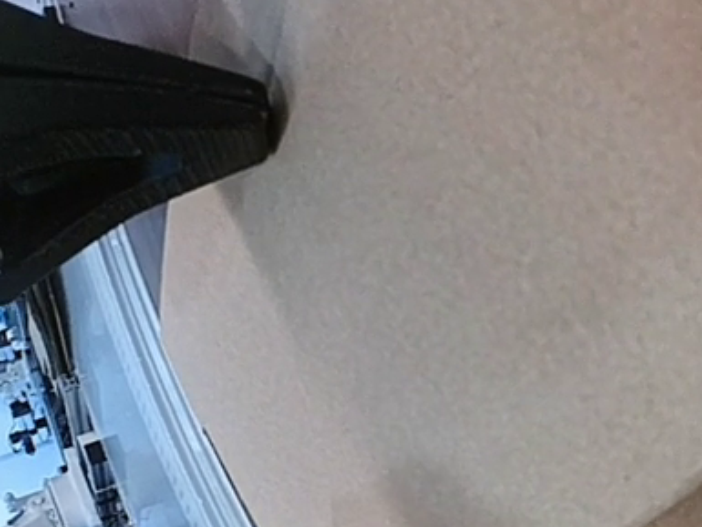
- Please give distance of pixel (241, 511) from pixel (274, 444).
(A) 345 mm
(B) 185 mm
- (B)
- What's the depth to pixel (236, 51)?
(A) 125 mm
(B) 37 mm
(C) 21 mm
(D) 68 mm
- (A)
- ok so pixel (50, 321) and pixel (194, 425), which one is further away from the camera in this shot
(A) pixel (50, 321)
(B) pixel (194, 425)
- (A)
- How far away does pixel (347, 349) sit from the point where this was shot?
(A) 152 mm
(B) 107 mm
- (B)
